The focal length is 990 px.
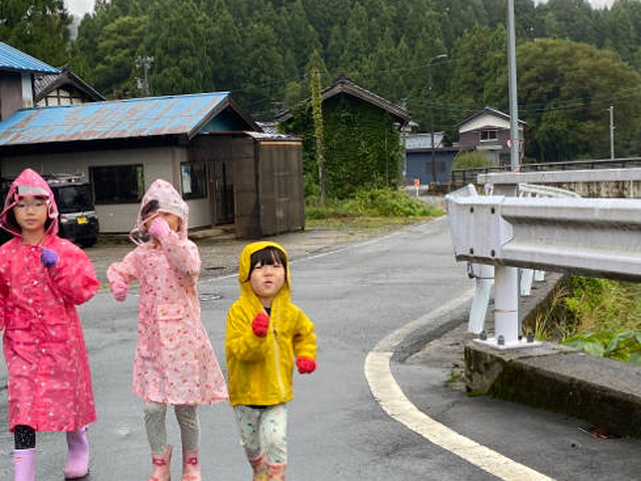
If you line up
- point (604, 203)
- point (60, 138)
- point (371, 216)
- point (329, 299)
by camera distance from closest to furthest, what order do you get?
point (604, 203) → point (329, 299) → point (60, 138) → point (371, 216)

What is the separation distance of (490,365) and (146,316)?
2.23m

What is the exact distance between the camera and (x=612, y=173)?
10.8 meters

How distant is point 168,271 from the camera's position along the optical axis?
14.8 feet

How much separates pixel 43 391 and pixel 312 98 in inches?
1375

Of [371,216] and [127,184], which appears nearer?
[127,184]

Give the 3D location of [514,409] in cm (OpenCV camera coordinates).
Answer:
(104, 91, 544)

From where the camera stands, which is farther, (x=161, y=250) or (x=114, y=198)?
(x=114, y=198)

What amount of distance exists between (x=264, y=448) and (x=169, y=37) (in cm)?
7226

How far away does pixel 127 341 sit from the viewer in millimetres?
8752

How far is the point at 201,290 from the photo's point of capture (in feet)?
43.7

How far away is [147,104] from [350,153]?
39.7 ft

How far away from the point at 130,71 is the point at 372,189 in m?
45.2

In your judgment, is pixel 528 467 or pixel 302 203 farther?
pixel 302 203

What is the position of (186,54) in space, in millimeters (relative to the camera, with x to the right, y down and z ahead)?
(-10060, -13969, 73806)

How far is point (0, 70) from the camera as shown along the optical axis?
30.1 m

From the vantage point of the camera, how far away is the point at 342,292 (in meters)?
12.2

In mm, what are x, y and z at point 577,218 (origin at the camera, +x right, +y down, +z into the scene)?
(1315, -112, 5290)

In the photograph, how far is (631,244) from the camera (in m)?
4.97

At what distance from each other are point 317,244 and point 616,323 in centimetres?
1572

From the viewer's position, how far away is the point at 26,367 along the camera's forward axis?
171 inches

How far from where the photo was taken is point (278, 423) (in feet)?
13.4

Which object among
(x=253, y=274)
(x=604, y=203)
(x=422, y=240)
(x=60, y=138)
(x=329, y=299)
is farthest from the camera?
(x=60, y=138)
